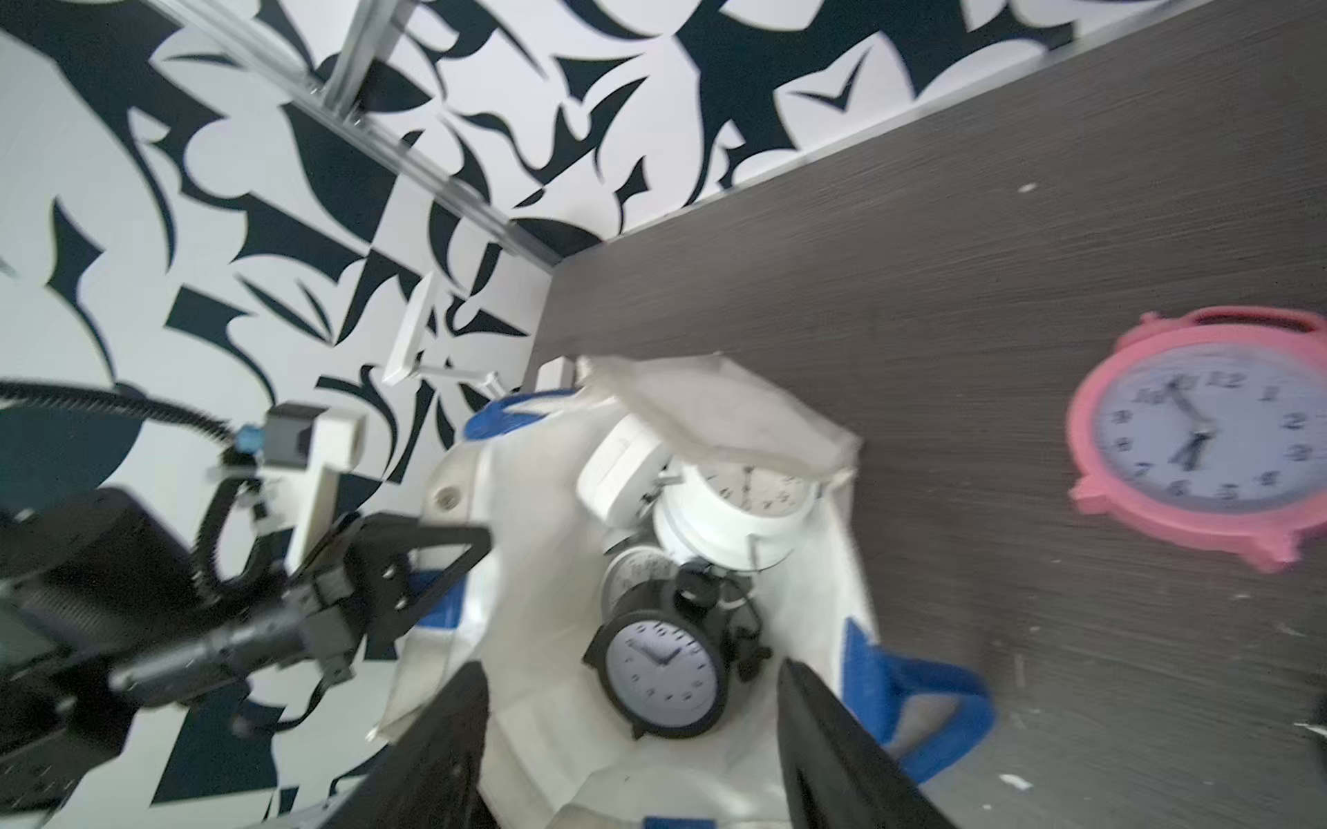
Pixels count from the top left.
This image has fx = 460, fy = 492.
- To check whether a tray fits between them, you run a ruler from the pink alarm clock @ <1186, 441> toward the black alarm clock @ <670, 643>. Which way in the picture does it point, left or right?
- Left
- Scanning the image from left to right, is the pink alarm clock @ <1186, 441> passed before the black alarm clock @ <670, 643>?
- No
